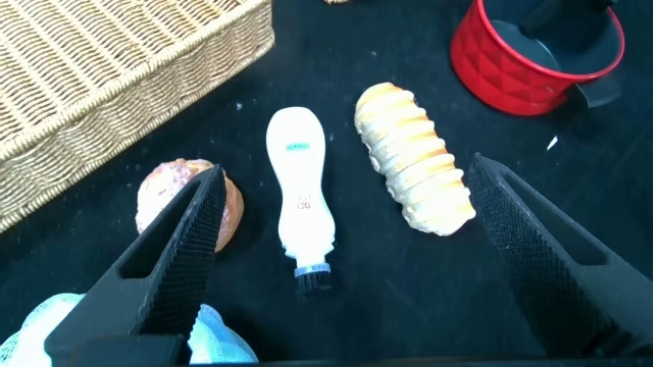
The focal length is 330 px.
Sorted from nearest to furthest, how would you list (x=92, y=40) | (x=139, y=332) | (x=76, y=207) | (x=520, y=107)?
(x=139, y=332) → (x=92, y=40) → (x=76, y=207) → (x=520, y=107)

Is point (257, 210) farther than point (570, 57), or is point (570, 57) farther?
point (570, 57)

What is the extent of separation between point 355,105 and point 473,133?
123 millimetres

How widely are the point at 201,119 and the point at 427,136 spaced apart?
202mm

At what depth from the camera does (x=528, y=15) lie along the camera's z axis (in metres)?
0.365

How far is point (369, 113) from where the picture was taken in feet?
0.952

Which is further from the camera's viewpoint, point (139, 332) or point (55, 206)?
point (55, 206)

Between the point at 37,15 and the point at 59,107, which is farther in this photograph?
the point at 37,15

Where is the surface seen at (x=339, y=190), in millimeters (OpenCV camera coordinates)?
(17, 7, 289)

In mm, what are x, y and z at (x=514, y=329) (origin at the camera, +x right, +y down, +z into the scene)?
(155, 118, 260)

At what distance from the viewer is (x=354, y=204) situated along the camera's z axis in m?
0.286

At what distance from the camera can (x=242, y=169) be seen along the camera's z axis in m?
0.287

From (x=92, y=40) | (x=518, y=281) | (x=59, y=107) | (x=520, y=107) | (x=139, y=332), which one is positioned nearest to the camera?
(x=139, y=332)

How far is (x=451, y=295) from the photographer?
0.265 m

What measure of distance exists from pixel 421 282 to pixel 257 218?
143 millimetres

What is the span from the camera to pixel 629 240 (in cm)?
30.5

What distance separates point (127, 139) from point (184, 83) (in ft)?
0.219

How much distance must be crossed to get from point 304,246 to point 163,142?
0.520 ft

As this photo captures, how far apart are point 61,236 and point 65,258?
0.018 m

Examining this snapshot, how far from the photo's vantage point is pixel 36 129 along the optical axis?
0.210m

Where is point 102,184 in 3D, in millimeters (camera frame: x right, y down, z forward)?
(-179, 1, 269)

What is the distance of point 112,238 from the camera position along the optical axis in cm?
25.4

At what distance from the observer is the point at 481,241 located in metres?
0.286
